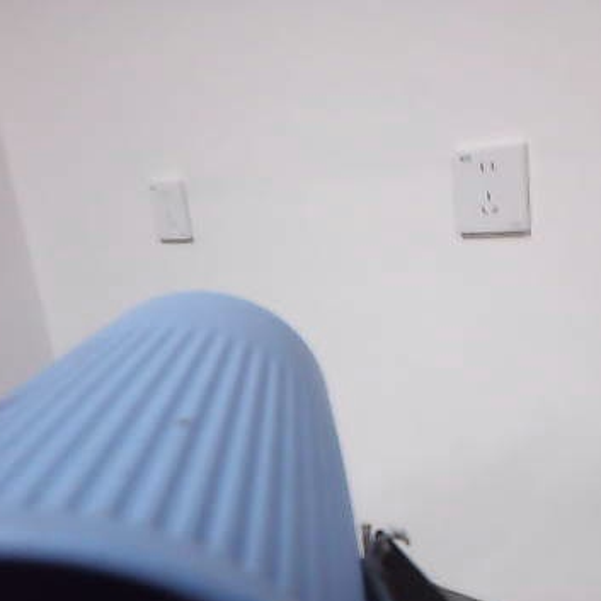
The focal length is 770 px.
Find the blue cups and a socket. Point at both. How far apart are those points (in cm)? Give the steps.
Blue cups: pixel (148, 494), depth ≈ 8.5 cm
Socket: pixel (494, 189), depth ≈ 77.1 cm
Offset across the image ≈ 27.3 cm
Depth offset = 77.1 - 8.5 = 68.6 cm
Straight-line distance = √(offset across the image² + depth offset²) = √(27.3² + 68.6²) = 73.8 cm
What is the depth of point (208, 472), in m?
0.094
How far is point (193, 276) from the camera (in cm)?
112.7
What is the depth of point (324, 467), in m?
0.121
